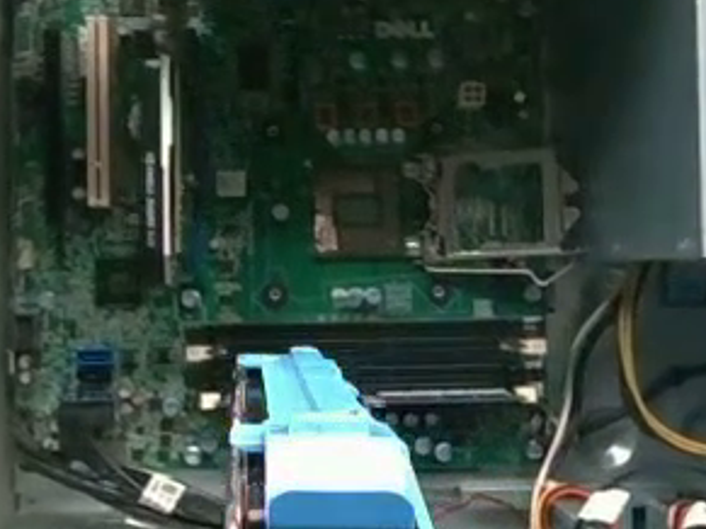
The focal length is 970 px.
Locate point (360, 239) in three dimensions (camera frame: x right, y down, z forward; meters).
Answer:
(0.002, -0.012, 0.447)

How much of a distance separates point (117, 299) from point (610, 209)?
8.59 inches

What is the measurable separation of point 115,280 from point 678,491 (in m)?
0.272

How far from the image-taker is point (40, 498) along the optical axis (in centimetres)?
44.2

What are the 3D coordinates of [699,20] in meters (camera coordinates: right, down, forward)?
(0.110, -0.078, 0.317)

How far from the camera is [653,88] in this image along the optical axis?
1.148ft

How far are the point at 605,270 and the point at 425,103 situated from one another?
11.7 centimetres

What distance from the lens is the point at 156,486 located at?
1.208 ft

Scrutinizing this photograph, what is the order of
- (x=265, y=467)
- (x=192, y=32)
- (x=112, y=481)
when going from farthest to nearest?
(x=192, y=32), (x=112, y=481), (x=265, y=467)

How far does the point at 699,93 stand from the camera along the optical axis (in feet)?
1.040

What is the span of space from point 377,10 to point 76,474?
24.7 cm

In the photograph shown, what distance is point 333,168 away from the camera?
1.463 ft

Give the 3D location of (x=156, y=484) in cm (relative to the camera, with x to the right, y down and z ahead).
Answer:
(-7.6, 8.5, 36.8)

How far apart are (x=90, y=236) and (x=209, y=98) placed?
0.278 feet

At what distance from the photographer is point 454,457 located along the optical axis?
451 millimetres

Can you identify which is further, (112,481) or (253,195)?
(253,195)

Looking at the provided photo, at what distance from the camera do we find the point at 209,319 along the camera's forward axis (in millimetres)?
442

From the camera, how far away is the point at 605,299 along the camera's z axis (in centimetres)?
46.8

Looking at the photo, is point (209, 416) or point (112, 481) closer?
point (112, 481)

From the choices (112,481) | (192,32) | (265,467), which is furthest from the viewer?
(192,32)

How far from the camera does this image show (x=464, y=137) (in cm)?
44.9

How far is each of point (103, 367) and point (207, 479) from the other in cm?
7.0
